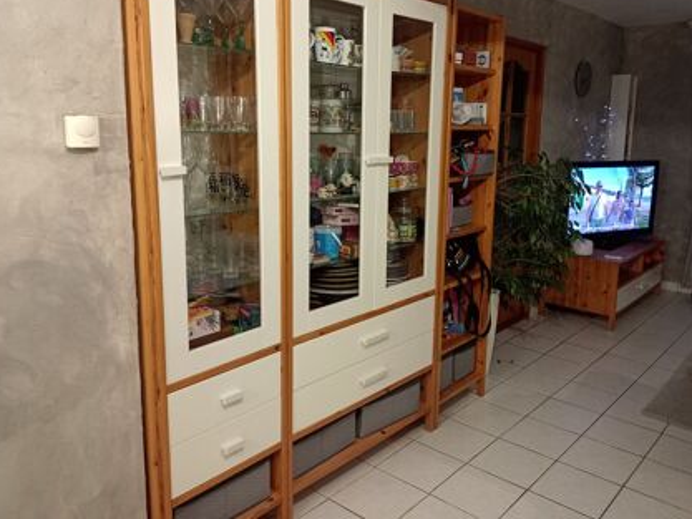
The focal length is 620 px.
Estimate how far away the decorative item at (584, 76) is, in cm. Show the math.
Endpoints: (585, 59), (580, 97)
True size ≈ 32.4 cm
Size in pixels = √((585 − 580)² + (97 − 59)²) = 38 px
Distance from the camera = focal length × true size ÷ size in pixels = 620 × 32.4 ÷ 38 = 528.6 cm
